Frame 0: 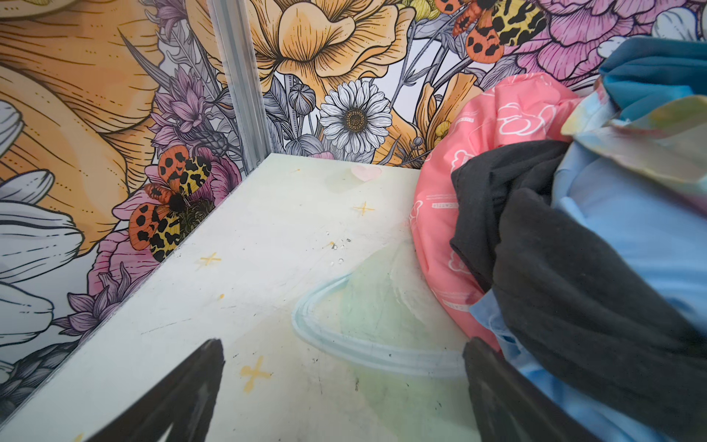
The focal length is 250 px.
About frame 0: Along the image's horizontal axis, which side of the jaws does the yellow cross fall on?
left
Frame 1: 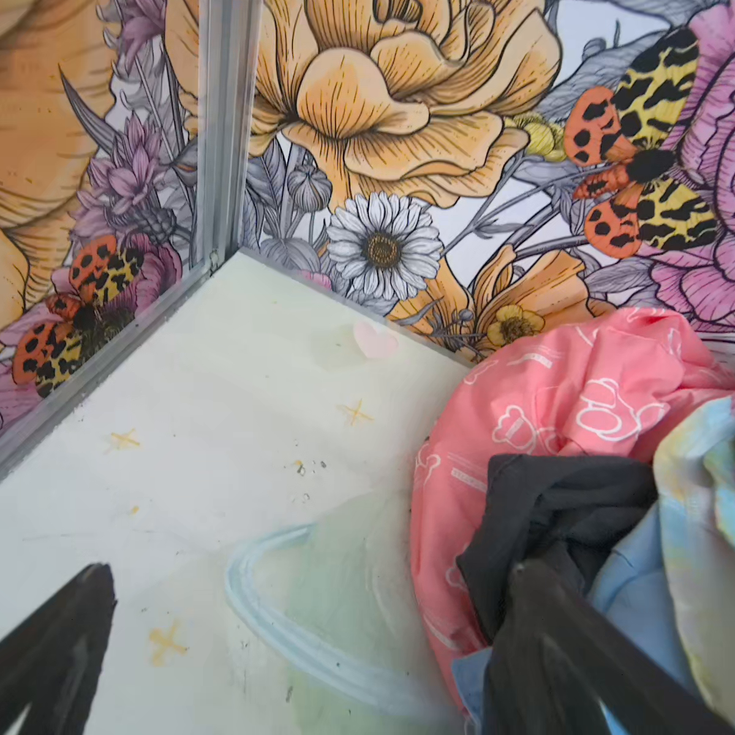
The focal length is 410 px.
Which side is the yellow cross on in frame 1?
left
